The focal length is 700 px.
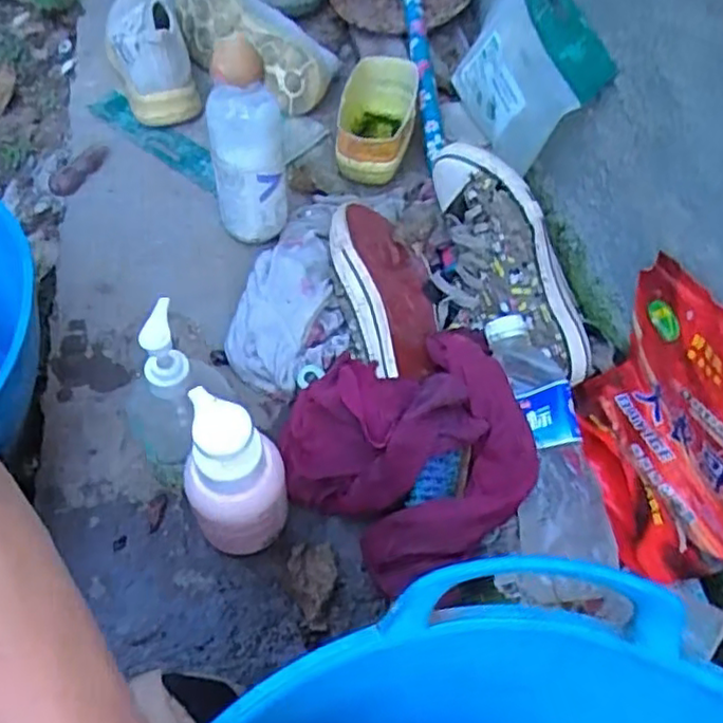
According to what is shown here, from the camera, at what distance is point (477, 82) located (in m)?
0.779

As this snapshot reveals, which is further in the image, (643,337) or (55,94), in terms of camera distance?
(55,94)

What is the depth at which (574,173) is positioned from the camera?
2.381ft

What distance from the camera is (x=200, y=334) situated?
0.625m

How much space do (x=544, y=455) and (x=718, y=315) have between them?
155 millimetres

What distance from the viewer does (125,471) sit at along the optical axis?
563 millimetres

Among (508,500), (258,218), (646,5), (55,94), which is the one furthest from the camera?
(55,94)

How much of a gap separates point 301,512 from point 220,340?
0.173 m

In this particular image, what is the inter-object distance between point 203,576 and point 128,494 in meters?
0.091

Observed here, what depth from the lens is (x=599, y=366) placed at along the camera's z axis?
24.98 inches

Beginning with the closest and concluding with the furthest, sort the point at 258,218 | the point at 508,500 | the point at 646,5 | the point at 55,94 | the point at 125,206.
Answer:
the point at 508,500, the point at 646,5, the point at 258,218, the point at 125,206, the point at 55,94

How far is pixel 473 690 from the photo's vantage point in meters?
0.393

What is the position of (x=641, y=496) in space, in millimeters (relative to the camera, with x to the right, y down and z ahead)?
(206, 99, 518)

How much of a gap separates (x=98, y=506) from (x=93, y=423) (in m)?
0.077

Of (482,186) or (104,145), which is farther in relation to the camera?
(104,145)

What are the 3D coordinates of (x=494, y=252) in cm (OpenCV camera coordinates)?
(11.4, -9.4, 60.6)

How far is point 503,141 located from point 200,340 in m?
0.381

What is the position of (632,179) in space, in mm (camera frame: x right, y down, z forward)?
(240, -161, 622)

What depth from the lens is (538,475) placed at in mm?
517

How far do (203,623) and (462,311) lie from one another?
1.087ft

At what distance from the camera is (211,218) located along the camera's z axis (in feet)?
2.318

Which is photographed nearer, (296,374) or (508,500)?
(508,500)

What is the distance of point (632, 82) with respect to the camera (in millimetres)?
609
